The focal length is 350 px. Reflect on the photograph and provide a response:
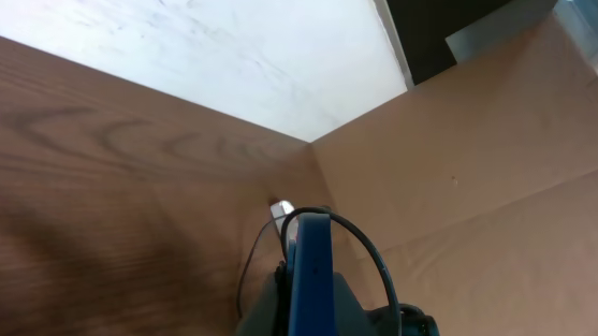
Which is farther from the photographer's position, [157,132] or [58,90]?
[157,132]

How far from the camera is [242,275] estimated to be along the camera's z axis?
0.552 meters

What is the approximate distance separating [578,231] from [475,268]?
25.5 cm

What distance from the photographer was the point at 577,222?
820mm

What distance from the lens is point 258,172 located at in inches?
29.85

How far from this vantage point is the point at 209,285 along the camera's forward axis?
0.480 metres

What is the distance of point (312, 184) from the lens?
1.035 meters

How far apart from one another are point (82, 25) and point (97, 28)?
0.015m

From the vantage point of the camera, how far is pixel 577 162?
82.6cm

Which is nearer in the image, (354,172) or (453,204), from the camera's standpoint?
(453,204)

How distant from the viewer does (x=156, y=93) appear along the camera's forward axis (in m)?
0.560

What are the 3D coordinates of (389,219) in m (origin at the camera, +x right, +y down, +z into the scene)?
(0.270, 0.154, 1.037)

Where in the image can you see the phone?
(282, 209)

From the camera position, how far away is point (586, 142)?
0.819m

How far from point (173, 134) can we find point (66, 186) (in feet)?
0.686

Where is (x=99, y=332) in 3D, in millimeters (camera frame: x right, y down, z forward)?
(-186, 153, 326)

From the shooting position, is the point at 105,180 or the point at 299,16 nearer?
the point at 105,180

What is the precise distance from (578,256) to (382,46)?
688mm
